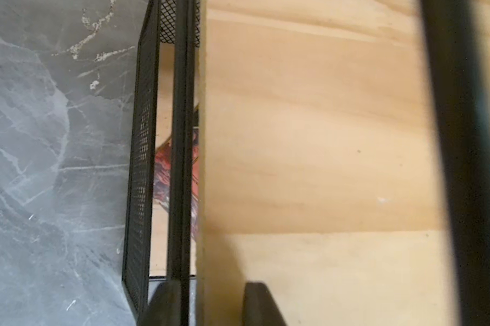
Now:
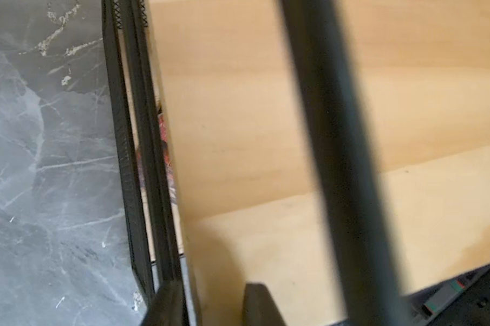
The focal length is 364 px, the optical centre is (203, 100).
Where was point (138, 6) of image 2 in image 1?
[193, 21]
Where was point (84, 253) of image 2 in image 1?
[98, 257]
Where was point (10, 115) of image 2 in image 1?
[37, 113]
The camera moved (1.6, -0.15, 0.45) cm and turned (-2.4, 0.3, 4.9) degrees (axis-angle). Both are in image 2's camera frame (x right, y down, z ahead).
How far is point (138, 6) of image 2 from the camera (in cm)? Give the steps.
Match in image 1: (193, 21)
Lens distortion: small, but non-square pixels can throw off triangulation
Estimated depth ~ 11.4 cm
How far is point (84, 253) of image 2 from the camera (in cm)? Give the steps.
Match in image 1: (98, 257)
Lens distortion: small, but non-square pixels can throw off triangulation
Estimated depth ~ 24.1 cm
